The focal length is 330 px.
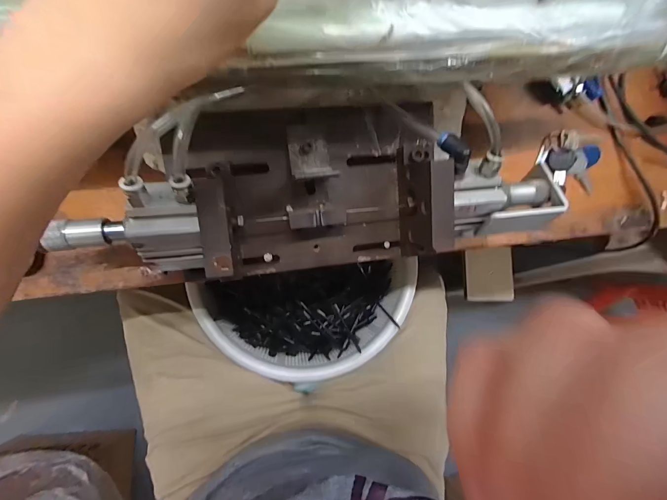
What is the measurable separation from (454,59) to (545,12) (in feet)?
0.219

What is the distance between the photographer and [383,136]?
315mm

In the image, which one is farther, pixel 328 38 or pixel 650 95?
pixel 650 95

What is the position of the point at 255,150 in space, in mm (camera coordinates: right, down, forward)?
(-70, -89, 298)

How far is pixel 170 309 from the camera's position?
0.479 meters

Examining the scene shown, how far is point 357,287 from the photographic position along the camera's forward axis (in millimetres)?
539

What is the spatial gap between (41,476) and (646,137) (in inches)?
44.83

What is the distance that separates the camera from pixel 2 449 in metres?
0.763

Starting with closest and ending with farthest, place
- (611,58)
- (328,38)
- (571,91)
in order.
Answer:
(328,38)
(611,58)
(571,91)

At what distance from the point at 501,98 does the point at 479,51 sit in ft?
0.665

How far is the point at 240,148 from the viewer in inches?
11.68

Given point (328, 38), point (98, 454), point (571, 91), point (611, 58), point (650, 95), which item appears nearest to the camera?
point (328, 38)

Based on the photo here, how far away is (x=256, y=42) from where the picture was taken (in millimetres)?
204

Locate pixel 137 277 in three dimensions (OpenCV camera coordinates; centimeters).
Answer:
(-18.7, 2.7, 31.7)

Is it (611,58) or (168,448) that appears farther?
(168,448)

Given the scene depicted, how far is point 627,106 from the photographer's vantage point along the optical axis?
1.363 ft

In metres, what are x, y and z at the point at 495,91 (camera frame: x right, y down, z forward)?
(0.196, -0.191, 0.400)

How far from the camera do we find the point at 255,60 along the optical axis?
8.30 inches

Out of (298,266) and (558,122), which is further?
(558,122)

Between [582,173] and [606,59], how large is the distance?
175 mm

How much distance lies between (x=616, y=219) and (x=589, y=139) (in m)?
0.104

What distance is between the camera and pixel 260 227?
0.314 metres
